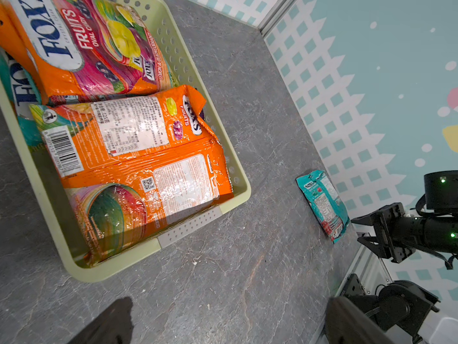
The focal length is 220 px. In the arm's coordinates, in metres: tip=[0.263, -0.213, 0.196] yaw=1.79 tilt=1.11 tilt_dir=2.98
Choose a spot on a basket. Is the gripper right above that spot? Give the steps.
Basket: pixel (155, 242)
Where the gripper would land: (119, 315)
Gap right in the image ≈ -0.002 m
Gap up in the image ≈ 0.052 m
Image right, in the arm's axes = (cos(yaw), sin(yaw)) = (cos(1.79), sin(1.79)) = (-0.217, 0.976)
Image up, in the arm's axes = (-sin(yaw), cos(yaw)) = (-0.976, -0.217)
Move = gap right * image right + gap up * image up = -0.002 * (-0.217, 0.976) + 0.052 * (-0.976, -0.217) = (-0.050, -0.013) m
Target = tip + move = (0.263, -0.213) + (-0.050, -0.013) = (0.213, -0.226) m
Distance to move = sqrt((-0.050)^2 + (-0.013)^2) = 0.052 m
Lined up (within 0.02 m)? 0.052 >= 0.02, so no
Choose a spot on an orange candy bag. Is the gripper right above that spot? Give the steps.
Orange candy bag: pixel (84, 45)
Where the gripper would land: (119, 315)
Gap right in the image ≈ -0.104 m
Gap up in the image ≈ 0.216 m
Image right, in the arm's axes = (cos(yaw), sin(yaw)) = (cos(1.79), sin(1.79)) = (-0.217, 0.976)
Image up, in the arm's axes = (-sin(yaw), cos(yaw)) = (-0.976, -0.217)
Move = gap right * image right + gap up * image up = -0.104 * (-0.217, 0.976) + 0.216 * (-0.976, -0.217) = (-0.188, -0.148) m
Target = tip + move = (0.263, -0.213) + (-0.188, -0.148) = (0.075, -0.361) m
Distance to move = sqrt((-0.188)^2 + (-0.148)^2) = 0.239 m
Lined up (within 0.02 m)? 0.239 >= 0.02, so no
